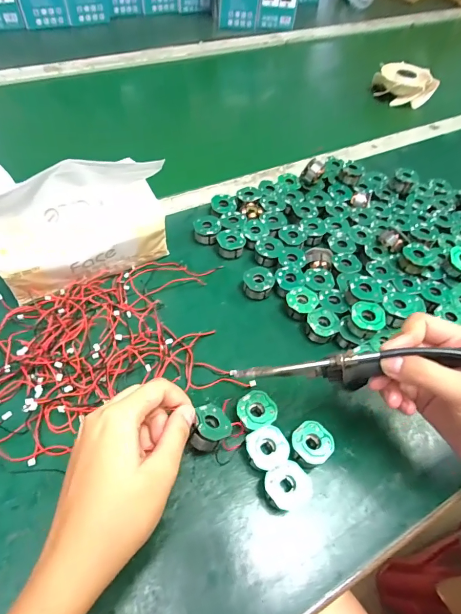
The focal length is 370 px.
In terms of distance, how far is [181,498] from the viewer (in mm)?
277

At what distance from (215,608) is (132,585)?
57mm

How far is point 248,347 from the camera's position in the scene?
0.365m

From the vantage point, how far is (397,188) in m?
0.491

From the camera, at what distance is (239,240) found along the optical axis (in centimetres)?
41.7

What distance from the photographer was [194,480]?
0.936 ft

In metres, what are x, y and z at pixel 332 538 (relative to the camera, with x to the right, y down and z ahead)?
(0.073, 0.167, 0.265)

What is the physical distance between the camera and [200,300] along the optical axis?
394 mm

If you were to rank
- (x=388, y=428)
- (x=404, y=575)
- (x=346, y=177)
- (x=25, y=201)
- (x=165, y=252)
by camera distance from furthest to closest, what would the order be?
(x=404, y=575) > (x=346, y=177) > (x=165, y=252) > (x=388, y=428) > (x=25, y=201)

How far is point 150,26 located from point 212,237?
2.542 ft

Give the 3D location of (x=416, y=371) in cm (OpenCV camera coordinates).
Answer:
(11.5, 4.0, 22.8)

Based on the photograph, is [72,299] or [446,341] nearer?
[446,341]

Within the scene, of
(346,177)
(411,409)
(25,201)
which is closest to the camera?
(411,409)

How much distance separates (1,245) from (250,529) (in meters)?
0.303

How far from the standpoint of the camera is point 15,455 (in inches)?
11.03

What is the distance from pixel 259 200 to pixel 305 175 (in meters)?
0.072

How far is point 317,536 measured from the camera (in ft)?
0.870

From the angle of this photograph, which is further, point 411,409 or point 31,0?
point 31,0

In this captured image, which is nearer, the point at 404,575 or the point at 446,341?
the point at 446,341

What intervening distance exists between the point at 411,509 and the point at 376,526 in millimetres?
32

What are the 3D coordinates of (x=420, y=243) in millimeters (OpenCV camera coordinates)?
(213, -71, 412)

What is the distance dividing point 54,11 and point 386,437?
3.215 feet

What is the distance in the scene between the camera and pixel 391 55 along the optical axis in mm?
1134
